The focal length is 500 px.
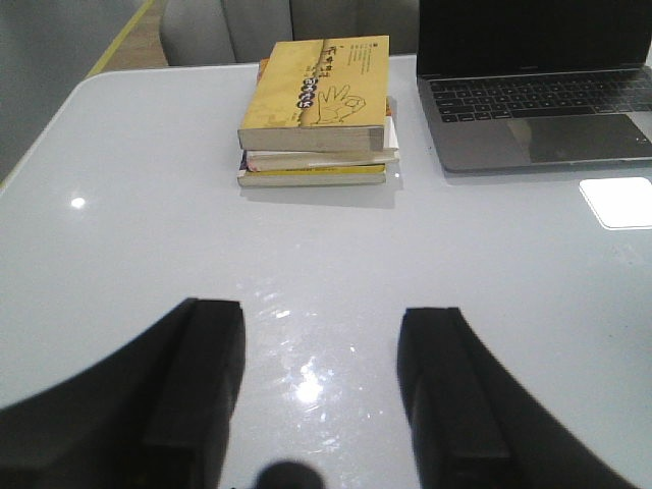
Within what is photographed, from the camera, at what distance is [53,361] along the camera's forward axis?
378 mm

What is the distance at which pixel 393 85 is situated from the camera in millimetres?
678

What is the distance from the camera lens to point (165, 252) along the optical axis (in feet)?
1.505

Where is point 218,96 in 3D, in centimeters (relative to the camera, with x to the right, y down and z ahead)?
(-14.7, -17.1, 68.1)

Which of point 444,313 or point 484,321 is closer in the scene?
point 444,313

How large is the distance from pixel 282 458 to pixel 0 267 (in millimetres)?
321

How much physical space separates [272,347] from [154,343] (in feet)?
0.963

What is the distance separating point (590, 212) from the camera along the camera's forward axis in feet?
1.535

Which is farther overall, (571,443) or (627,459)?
(627,459)

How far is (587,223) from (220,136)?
16.06 inches

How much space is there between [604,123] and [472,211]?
212 millimetres

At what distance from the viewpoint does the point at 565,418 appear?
1.063 feet

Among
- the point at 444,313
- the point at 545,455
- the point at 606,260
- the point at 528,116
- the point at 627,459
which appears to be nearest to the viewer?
the point at 545,455

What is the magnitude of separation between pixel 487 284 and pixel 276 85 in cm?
31.5

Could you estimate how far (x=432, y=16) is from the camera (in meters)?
0.623

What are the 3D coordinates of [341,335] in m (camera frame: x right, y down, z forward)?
(0.011, 0.087, 0.380)

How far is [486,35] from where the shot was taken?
63.6cm

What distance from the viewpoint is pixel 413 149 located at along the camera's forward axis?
561 mm

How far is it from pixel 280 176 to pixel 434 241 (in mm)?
170

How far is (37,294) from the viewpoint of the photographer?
428 millimetres

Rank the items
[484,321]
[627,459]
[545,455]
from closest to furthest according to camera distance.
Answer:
[545,455] < [627,459] < [484,321]

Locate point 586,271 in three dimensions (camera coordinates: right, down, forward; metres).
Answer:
(0.214, 0.041, 0.415)

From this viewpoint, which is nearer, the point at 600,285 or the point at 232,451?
the point at 232,451
